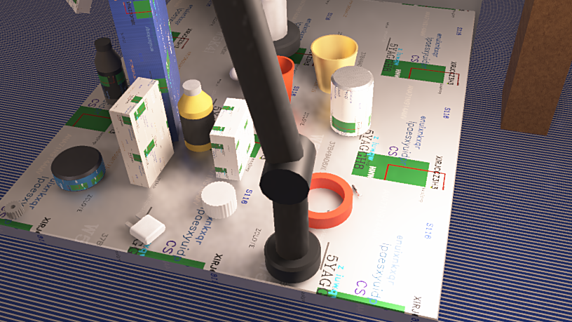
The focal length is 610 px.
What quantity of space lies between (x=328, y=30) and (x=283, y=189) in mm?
710

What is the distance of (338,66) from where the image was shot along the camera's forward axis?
1.143 meters

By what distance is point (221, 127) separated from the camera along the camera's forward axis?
985 millimetres

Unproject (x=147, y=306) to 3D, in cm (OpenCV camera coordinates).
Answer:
(-42.2, 44.5, 186.4)

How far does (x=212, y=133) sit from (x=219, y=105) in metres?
0.224

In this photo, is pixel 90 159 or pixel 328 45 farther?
pixel 328 45

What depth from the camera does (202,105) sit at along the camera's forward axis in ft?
3.394

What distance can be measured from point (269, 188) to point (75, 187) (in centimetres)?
42.4

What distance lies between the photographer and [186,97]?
1030 mm

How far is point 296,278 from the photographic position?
2.840ft

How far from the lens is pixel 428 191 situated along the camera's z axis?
1.000 meters

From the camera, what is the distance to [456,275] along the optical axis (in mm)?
1904

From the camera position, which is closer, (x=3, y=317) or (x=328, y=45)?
(x=328, y=45)

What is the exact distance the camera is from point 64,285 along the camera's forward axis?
193.3 cm

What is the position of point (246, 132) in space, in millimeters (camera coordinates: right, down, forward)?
(-67, -49, 1034)

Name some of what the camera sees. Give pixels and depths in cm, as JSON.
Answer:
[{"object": "bottle", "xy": [196, 116], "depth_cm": 103.7}, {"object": "box", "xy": [142, 131], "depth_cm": 96.9}]

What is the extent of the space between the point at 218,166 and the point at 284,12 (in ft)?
1.363

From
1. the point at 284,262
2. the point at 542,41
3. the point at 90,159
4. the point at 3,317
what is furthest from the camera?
the point at 542,41
